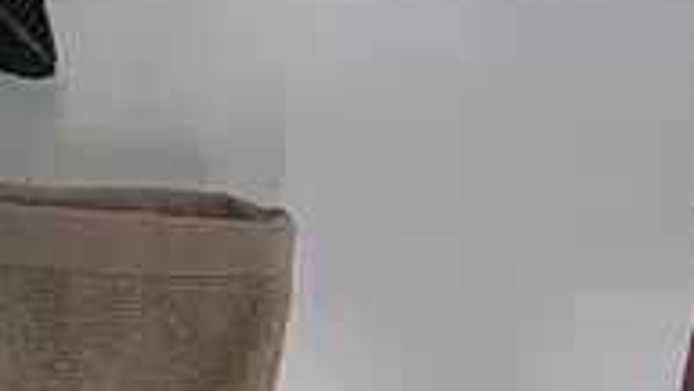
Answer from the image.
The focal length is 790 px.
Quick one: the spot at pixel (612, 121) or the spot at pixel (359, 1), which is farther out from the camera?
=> the spot at pixel (612, 121)
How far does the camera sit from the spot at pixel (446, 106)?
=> 12.3 inches
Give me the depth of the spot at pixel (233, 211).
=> 10.0 inches
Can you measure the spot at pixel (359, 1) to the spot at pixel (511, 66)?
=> 3.5 inches
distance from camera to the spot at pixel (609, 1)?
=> 14.8 inches
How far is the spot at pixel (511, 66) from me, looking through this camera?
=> 13.2 inches
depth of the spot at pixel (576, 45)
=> 14.4 inches
